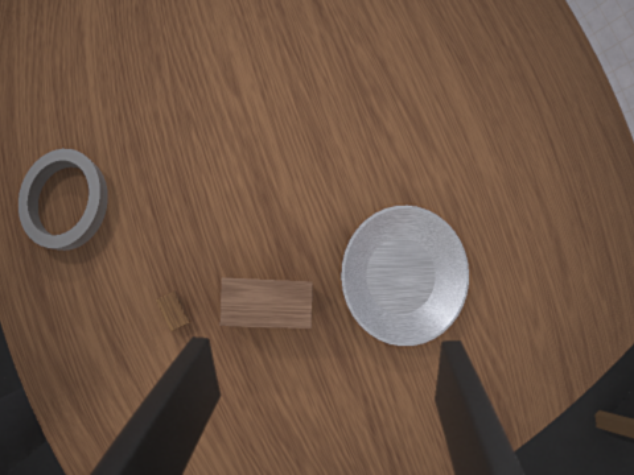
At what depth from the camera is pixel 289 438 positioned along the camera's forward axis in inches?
14.01

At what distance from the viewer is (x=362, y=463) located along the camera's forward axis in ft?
1.202

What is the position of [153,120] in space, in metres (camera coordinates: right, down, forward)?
(-0.178, -0.124, 0.367)

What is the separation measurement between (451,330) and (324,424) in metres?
0.179

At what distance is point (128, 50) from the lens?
1.210 ft

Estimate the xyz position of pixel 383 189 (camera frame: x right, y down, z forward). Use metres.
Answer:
(0.074, -0.054, 0.410)

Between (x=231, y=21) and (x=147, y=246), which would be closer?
(x=147, y=246)

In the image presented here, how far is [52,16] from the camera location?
351 millimetres

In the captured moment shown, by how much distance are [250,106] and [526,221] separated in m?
0.377

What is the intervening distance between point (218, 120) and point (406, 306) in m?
0.285

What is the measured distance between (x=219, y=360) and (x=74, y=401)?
0.566 ft

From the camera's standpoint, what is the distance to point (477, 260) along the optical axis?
0.424m

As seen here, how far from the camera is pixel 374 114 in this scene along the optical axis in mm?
419

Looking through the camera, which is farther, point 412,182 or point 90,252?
point 412,182

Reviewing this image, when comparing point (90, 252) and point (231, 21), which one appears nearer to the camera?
point (90, 252)

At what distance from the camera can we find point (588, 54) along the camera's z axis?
539 millimetres

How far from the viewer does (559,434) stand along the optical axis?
4.156 ft
